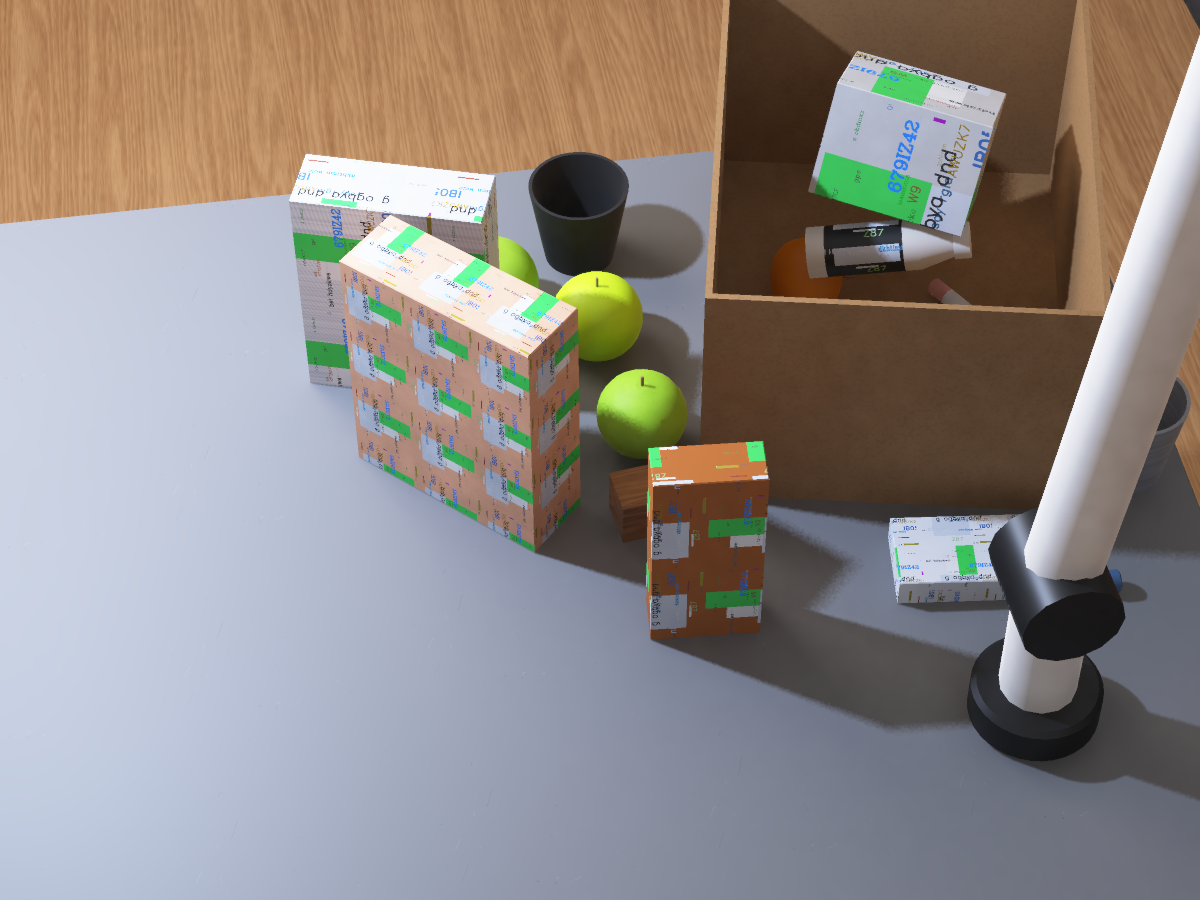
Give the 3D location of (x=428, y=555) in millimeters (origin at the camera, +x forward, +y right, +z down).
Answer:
(2186, -134, 83)

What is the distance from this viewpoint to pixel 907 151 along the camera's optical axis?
222.3cm

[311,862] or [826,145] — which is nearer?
[311,862]

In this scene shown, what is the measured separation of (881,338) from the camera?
6.835ft

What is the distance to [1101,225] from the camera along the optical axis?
6.942ft

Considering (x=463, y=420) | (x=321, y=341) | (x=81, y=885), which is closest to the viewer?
(x=81, y=885)

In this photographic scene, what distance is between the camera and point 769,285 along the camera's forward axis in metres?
2.38

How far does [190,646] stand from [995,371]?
64.5 centimetres

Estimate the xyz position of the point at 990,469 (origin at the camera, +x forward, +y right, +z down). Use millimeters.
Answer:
(2183, 306, 15)

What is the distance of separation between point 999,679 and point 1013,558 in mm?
135

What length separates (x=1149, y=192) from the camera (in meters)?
1.71

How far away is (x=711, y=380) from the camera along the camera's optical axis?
213.0cm

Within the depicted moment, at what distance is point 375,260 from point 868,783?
0.53 meters

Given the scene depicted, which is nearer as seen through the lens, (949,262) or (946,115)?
(946,115)

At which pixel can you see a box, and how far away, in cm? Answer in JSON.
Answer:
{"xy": [906, 143], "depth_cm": 222.0}

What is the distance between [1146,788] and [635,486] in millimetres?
455

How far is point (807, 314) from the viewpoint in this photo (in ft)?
6.79

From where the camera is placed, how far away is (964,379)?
2110 mm
